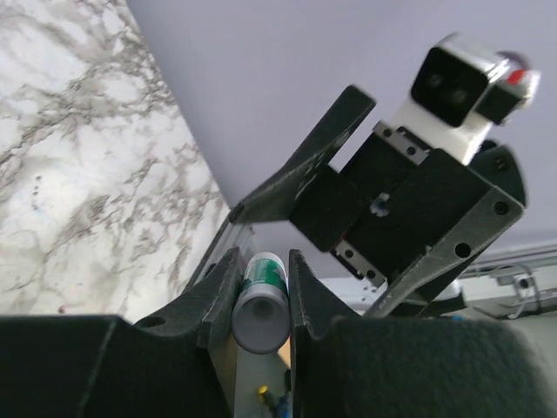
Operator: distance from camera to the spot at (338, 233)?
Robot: 23.1 cm
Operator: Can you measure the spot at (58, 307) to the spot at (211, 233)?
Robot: 36.2 cm
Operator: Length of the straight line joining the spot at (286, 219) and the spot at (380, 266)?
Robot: 7.2 cm
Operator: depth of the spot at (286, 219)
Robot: 24.6 cm
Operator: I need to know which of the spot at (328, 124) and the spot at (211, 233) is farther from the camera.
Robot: the spot at (211, 233)
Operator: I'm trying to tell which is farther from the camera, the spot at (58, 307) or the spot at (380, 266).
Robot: the spot at (58, 307)
